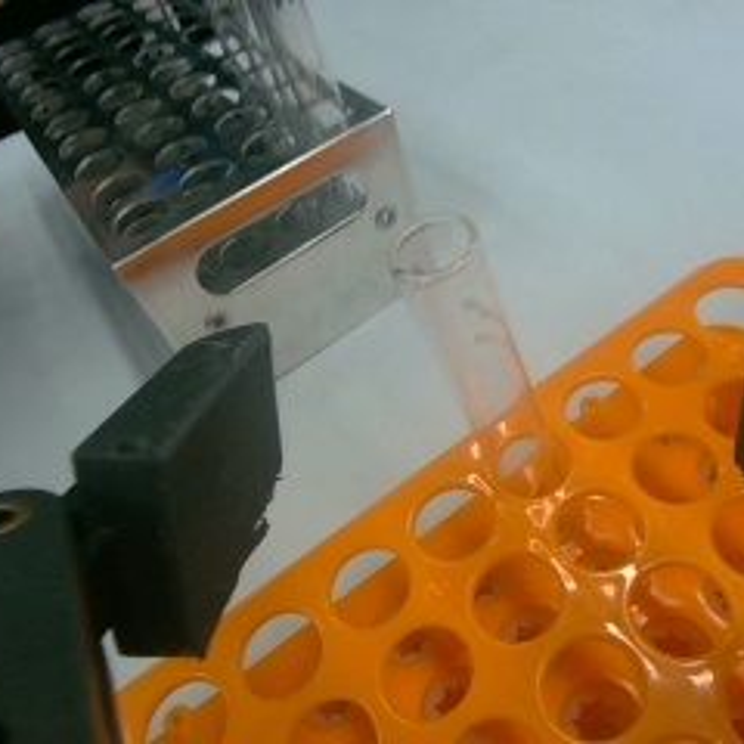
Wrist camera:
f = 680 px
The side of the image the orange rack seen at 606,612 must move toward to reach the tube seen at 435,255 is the left.
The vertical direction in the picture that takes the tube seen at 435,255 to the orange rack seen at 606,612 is down.
